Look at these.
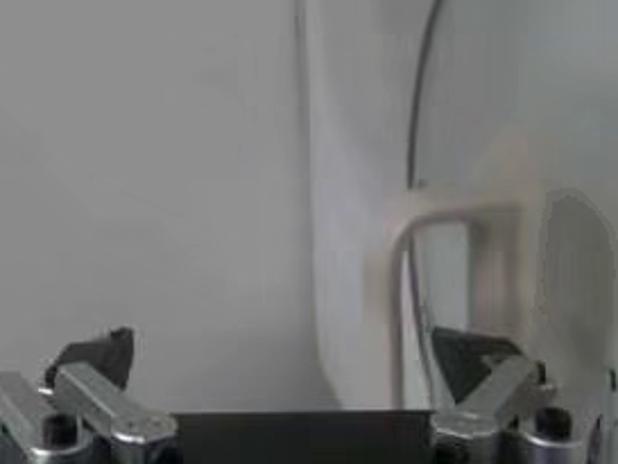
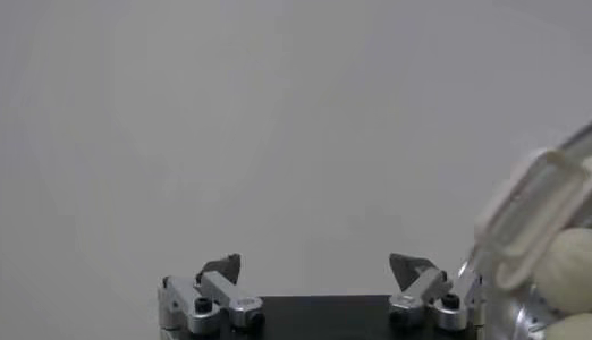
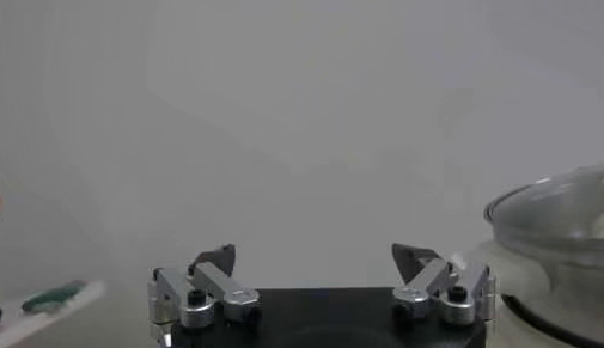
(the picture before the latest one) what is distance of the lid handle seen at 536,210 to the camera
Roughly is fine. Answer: About 37 cm
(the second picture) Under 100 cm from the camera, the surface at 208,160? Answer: Yes
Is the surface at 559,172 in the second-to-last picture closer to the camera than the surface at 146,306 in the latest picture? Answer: Yes
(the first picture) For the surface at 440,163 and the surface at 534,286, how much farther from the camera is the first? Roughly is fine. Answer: About 5 cm
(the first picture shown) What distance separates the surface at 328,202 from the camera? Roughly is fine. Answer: About 55 cm
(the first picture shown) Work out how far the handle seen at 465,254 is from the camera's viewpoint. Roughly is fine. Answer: About 32 cm
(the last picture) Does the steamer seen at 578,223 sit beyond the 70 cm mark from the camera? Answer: No
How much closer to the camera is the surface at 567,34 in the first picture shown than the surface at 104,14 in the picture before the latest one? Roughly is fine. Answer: 40 cm
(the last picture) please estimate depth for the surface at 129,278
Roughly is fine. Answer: About 68 cm
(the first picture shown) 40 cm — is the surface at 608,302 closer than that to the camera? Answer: Yes
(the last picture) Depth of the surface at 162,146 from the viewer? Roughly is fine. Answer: About 66 cm
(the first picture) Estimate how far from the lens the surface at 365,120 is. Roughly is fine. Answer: About 45 cm
